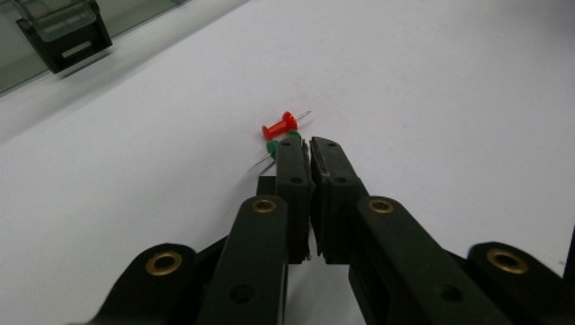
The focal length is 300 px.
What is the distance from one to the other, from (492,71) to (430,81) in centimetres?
4.6

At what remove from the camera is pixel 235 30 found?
0.506 feet

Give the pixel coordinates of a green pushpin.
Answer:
(271,146)

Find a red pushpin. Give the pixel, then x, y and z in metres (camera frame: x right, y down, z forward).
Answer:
[281, 126], at (-0.003, -0.015, 0.121)

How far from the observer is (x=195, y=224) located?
10.3cm

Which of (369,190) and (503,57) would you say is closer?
(369,190)

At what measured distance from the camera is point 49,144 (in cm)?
10.9

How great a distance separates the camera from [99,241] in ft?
0.31

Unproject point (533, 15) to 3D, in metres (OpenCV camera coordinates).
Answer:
(0.174, -0.104, 0.207)

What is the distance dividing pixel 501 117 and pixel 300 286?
13.6cm

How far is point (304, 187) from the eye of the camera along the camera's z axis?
80 mm

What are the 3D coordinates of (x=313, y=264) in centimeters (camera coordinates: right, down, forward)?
(0.9, 3.5, 10.2)

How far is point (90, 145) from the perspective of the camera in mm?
111

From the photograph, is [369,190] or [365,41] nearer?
[369,190]

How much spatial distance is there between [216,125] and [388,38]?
11.5 cm

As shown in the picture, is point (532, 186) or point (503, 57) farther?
point (503, 57)

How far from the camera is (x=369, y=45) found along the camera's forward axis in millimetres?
164

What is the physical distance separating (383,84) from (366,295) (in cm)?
11.2

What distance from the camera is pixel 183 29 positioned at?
149 millimetres
